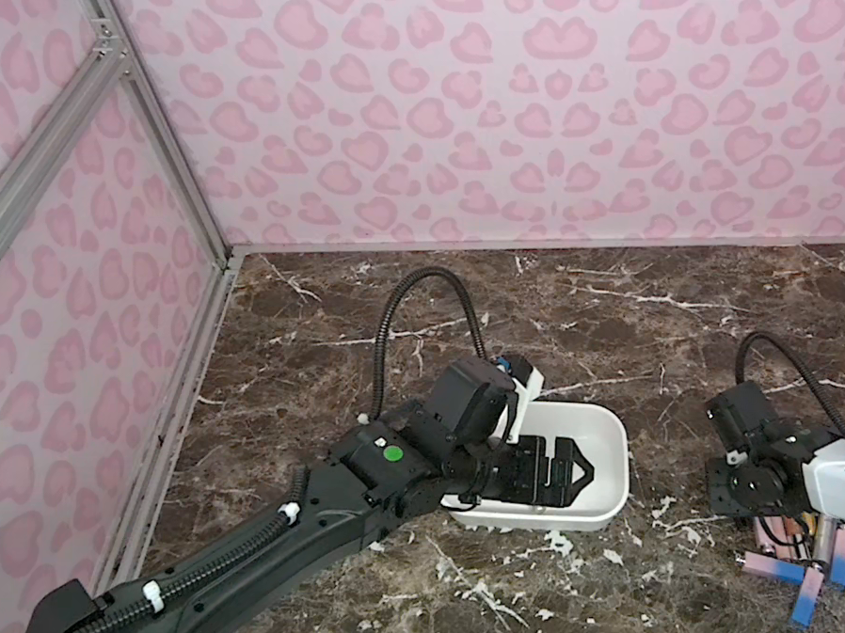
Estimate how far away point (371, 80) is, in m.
1.040
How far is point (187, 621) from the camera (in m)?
0.434
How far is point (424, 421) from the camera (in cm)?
60.5
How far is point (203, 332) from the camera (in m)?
1.173
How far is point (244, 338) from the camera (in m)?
1.123
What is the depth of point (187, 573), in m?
0.453
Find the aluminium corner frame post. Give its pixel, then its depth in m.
(116, 28), 0.932 m
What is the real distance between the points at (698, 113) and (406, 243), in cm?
55.0
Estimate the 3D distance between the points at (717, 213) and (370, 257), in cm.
61.7
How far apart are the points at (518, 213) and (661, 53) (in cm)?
36.7
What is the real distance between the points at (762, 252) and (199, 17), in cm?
95.5
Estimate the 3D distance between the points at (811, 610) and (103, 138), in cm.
109.2
